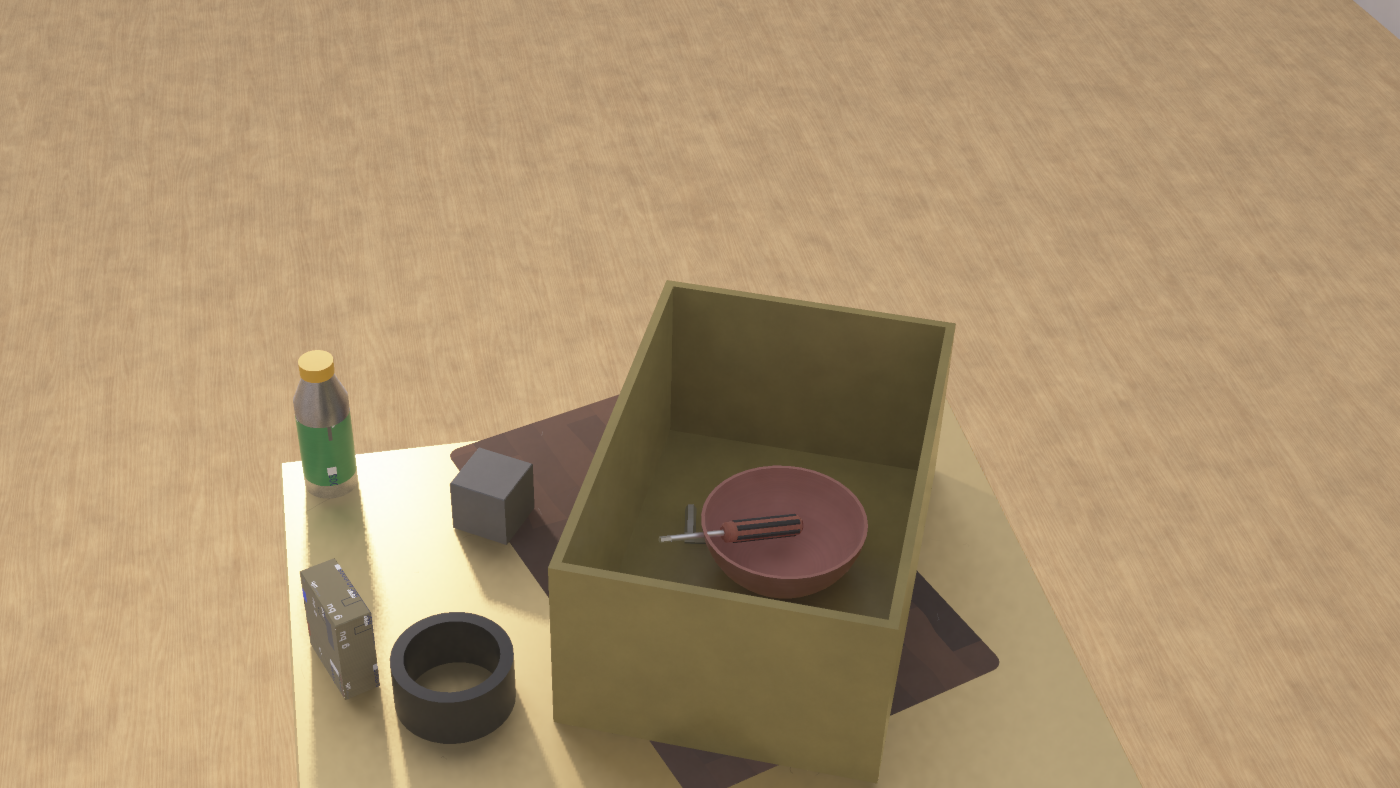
Q1. How far does the camera sit from the bottle at x=324, y=428 (meters)? A rough figure will do. Tell me briefly.
A1. The estimated depth of the bottle at x=324, y=428 from the camera is 1.6 meters.

Q2. Is the screwdriver at x=749, y=529 less than 0.7 meters out from the lens? (Y/N)
A2. N.

Q3. How much distance separates the camera from the box at x=340, y=628 (meters)? A rough figure will do. Tell me briefly.
A3. The distance between the lens and the box at x=340, y=628 is 1.4 meters.

Q4. Who's closer to the camera, point x=276, y=608 or the bowl at x=786, y=556? Tell me briefly.
A4. Of point x=276, y=608 and the bowl at x=786, y=556, the shallower in depth is the bowl at x=786, y=556.

Q5. How far does point x=470, y=473 lie from the point of view of this shot (meters)? A rough figure will do. Tell me briefly.
A5. The depth of point x=470, y=473 is 1.6 meters.

Q6. Which one is more in the foreground, point x=745, y=691 or point x=282, y=430? Tell me briefly.
A6. Measured from the camera, the closer of point x=745, y=691 and point x=282, y=430 is point x=745, y=691.

Q7. What's the camera's distance to point x=358, y=627 (meters)? A rough figure will do. Tell me briefly.
A7. The z-distance from the camera to point x=358, y=627 is 1.4 meters.

Q8. For this image, determine the depth of point x=780, y=441. (Unit: meters) A rough figure will do. Tell me briefly.
A8. Looking through the camera, point x=780, y=441 is about 1.7 meters away.

